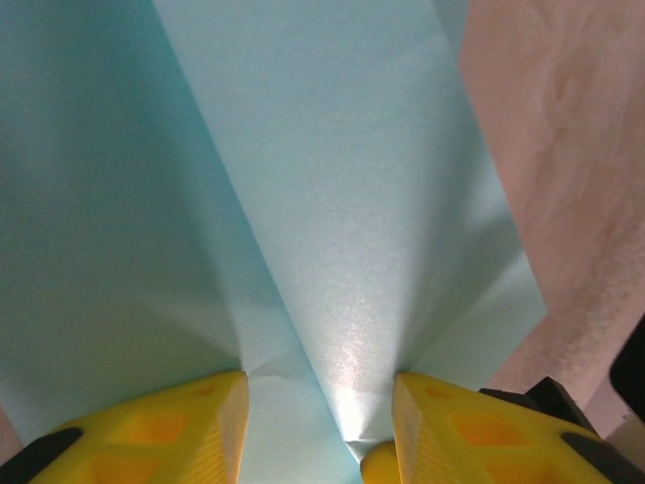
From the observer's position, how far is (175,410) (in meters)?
0.071

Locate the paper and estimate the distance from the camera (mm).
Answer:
(302,182), 77 mm

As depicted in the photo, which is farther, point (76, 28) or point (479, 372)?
point (479, 372)

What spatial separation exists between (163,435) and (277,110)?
62 mm

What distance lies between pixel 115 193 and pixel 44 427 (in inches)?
1.76

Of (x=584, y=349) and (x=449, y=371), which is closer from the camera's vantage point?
(x=449, y=371)

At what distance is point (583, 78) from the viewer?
134 millimetres

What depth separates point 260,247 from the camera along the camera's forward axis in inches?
3.14

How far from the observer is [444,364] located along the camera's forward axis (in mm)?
111

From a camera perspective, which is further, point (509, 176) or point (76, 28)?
point (509, 176)

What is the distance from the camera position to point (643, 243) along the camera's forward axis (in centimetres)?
31.3

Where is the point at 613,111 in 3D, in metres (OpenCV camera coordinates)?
(0.123, -0.056, 0.162)

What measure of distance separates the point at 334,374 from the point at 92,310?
60 millimetres

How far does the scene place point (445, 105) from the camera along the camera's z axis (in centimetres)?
8.7

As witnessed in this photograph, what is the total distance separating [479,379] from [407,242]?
6.4 cm

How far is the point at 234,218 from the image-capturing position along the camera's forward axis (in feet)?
0.237

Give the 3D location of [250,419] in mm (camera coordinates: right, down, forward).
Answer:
(-16, 44, 99)

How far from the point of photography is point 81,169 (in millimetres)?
56
